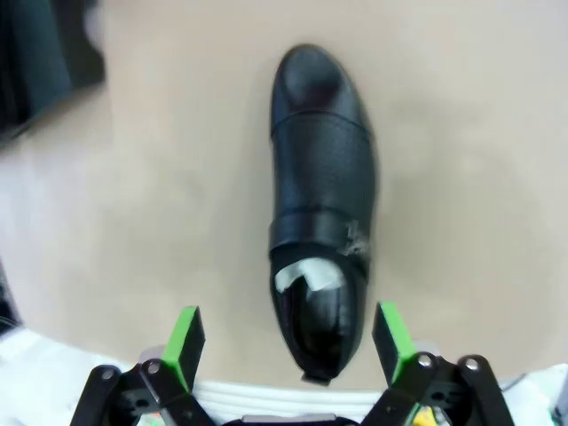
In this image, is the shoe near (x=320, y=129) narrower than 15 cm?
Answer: Yep.
